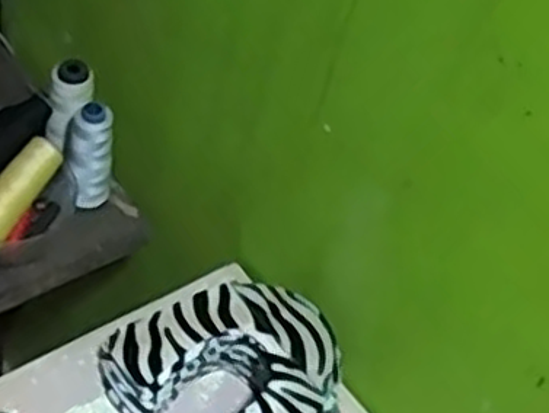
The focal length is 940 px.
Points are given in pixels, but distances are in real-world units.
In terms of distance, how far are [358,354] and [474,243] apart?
0.164 meters

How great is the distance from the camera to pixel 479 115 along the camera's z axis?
24.12 inches

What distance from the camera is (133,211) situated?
919mm

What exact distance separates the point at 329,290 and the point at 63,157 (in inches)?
11.00

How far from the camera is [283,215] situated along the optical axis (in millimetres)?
818

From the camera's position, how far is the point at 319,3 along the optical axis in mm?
685

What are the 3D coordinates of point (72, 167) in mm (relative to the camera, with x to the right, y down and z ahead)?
(-188, -36, 864)

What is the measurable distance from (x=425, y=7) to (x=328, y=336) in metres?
0.291

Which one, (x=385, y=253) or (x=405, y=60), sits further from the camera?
(x=385, y=253)

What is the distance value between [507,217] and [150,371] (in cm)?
29.1

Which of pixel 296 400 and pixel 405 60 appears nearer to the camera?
pixel 405 60

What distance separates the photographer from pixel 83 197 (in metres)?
0.887

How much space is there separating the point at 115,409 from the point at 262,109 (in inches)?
10.82

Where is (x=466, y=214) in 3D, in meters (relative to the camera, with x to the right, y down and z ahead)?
(0.126, 0.005, 0.657)

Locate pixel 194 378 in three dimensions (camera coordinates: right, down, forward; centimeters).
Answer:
(-6.5, 13.8, 76.4)

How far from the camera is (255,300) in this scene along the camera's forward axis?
77.6cm

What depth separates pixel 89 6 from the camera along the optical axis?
955 mm

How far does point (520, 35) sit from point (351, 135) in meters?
0.170

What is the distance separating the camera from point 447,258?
685 mm

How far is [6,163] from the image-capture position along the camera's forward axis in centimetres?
83.6
